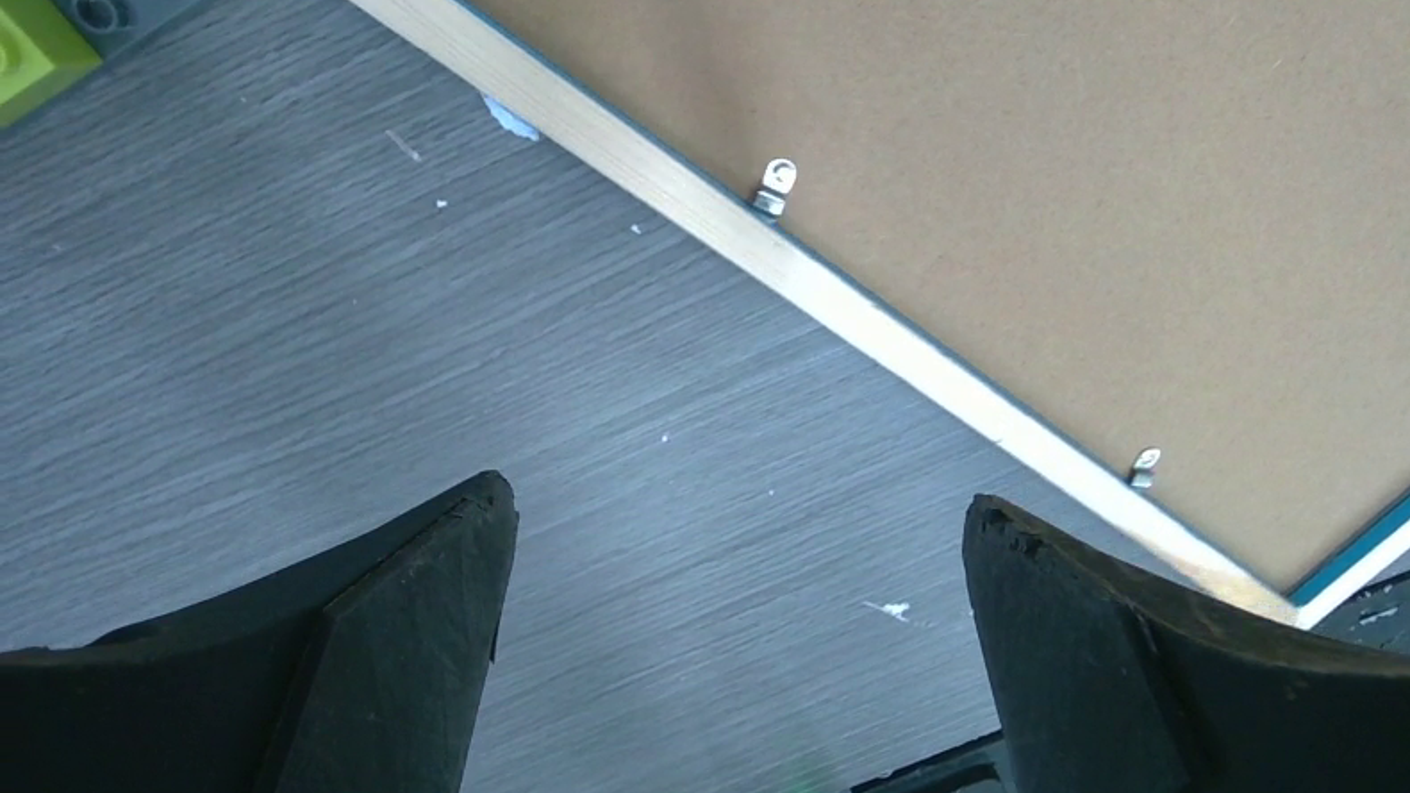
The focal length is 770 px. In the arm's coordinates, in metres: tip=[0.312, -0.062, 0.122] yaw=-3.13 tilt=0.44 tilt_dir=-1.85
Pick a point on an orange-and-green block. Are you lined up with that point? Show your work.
Orange-and-green block: at (49, 56)
Spot straight below the gripper: (699, 313)
Error right in the image ≈ -0.145 m
Error up in the image ≈ 0.077 m
Image right, in the arm's axes = (cos(yaw), sin(yaw)) = (cos(-3.13), sin(-3.13)) = (-1.000, -0.012)
Image up, in the arm's axes = (-sin(yaw), cos(yaw)) = (0.012, -1.000)
Move = error right × image right + error up × image up = -0.145 × (-1.000, -0.012) + 0.077 × (0.012, -1.000) = (0.146, -0.075) m
New position = tip + move = (0.312, -0.062) + (0.146, -0.075) = (0.458, -0.137) m
Length of the move = √(0.146² + (-0.075)²) = 0.164 m
Lined up (within 0.02 m)? 0.164 ≥ 0.02, so no
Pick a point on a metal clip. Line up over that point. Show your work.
Metal clip: at (780, 174)
Spot straight below the gripper: (699, 313)
Error right in the image ≈ 0.026 m
Error up in the image ≈ 0.044 m
Image right, in the arm's axes = (cos(yaw), sin(yaw)) = (cos(-3.13), sin(-3.13)) = (-1.000, -0.012)
Image up, in the arm's axes = (-sin(yaw), cos(yaw)) = (0.012, -1.000)
Move = error right × image right + error up × image up = 0.026 × (-1.000, -0.012) + 0.044 × (0.012, -1.000) = (-0.025, -0.044) m
New position = tip + move = (0.312, -0.062) + (-0.025, -0.044) = (0.287, -0.106) m
Length of the move = √((-0.025)² + (-0.044)²) = 0.051 m
Lined up to begin with (within 0.02 m)? 0.051 ≥ 0.02, so no
